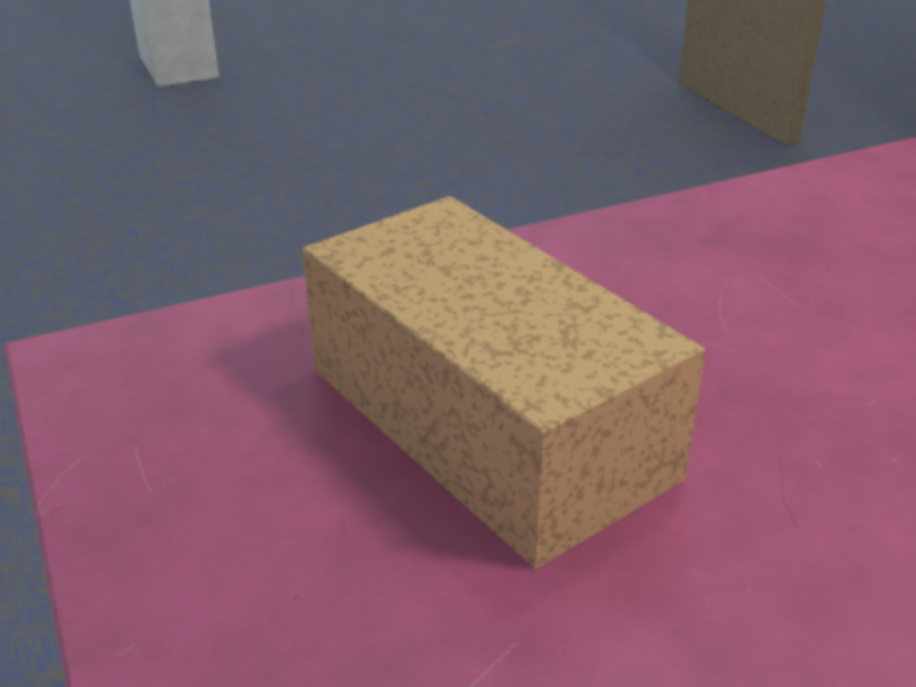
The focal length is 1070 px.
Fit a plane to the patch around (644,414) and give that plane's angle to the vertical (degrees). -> ~0°
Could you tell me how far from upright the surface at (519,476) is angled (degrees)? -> ~0°
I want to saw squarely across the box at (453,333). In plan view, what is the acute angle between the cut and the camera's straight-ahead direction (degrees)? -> ~53°
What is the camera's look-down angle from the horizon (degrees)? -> ~35°
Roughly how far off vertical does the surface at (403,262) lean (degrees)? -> ~90°
